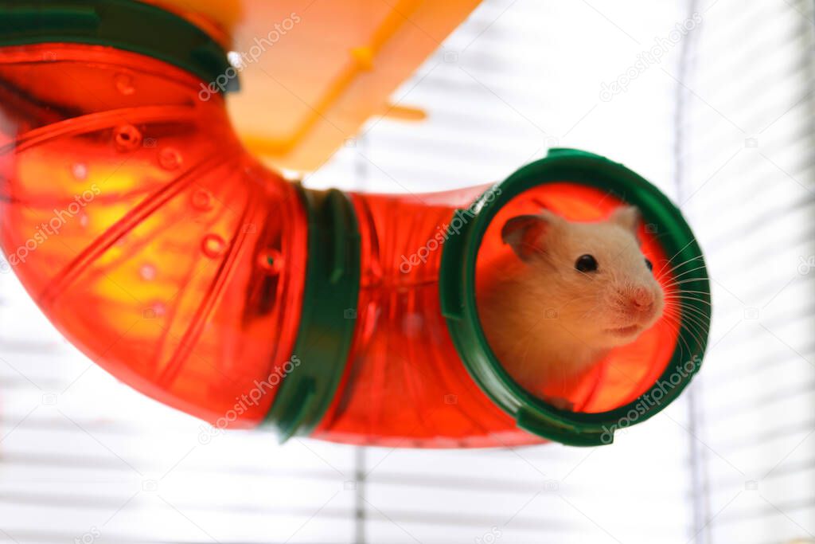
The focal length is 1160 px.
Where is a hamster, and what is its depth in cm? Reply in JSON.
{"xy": [567, 298], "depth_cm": 27.4}
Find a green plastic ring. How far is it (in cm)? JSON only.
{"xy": [473, 330], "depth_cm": 22.8}
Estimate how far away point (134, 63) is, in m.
0.243
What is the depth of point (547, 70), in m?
0.403
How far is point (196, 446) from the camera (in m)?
0.324
